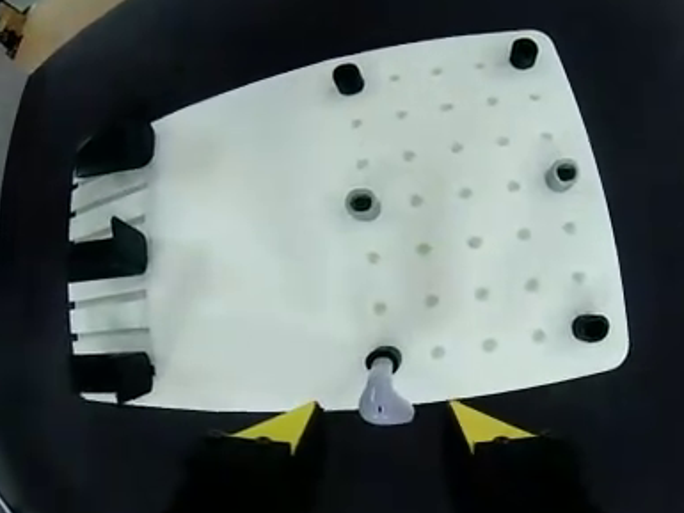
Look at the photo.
Is pixel (111, 331) or is pixel (681, 400) the farther one from the camera?
(a) pixel (681, 400)
(b) pixel (111, 331)

(b)

Pixel (342, 77) and the small lilac-white earbud located at (382, 394): which of them is farther from the lens?
(a) the small lilac-white earbud located at (382, 394)
(b) pixel (342, 77)

(b)

am i right that pixel (192, 332) is further from camera than pixel (532, 41)
(a) Yes
(b) No

(a)

How far off is pixel (477, 244) from whoever took this picture?
(a) 141.6 centimetres
(b) 13.8 centimetres
(c) 30.0 centimetres
(d) 65.2 centimetres

(b)

If I'm looking through this camera, how far away is pixel (103, 306)?
(a) 6.5 centimetres
(b) 11.0 centimetres
(c) 31.6 centimetres
(d) 18.7 centimetres

(d)

